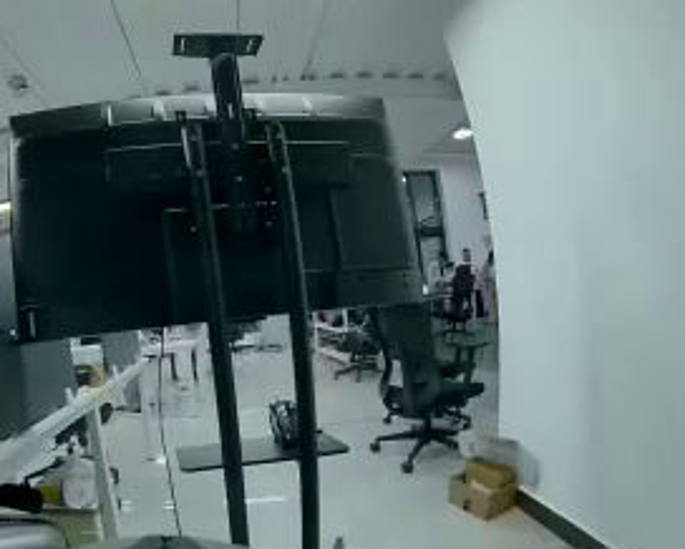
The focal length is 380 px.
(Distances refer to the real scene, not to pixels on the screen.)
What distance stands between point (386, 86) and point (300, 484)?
3245mm

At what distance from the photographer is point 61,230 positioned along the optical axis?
0.789 meters

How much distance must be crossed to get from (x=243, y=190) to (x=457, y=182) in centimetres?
440.6

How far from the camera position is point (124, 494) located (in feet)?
5.245

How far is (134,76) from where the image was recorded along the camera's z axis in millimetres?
2370

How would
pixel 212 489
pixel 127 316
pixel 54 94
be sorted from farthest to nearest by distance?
pixel 54 94 → pixel 212 489 → pixel 127 316

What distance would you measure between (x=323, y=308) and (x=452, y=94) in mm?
3170

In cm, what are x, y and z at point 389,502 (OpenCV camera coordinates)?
(30.3, 109.0, 177.6)

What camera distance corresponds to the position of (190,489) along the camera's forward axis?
176.6 cm

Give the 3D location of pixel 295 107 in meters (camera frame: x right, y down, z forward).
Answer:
(-0.115, -0.514, 1.186)

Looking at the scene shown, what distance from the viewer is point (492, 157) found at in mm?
1946

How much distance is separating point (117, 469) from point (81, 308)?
5.604 feet

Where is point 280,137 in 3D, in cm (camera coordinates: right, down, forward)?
(-13.7, -34.6, 96.8)

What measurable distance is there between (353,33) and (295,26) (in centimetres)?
43.4

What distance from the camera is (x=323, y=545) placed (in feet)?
4.508

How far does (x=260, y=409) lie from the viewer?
11.349 ft

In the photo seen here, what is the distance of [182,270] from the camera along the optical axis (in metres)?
0.895

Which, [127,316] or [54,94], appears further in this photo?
[54,94]

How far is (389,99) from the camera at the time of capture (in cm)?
337.3

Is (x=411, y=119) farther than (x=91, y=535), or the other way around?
(x=411, y=119)

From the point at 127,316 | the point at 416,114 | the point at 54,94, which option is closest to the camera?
the point at 127,316

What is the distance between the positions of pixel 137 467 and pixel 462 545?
6.296 feet
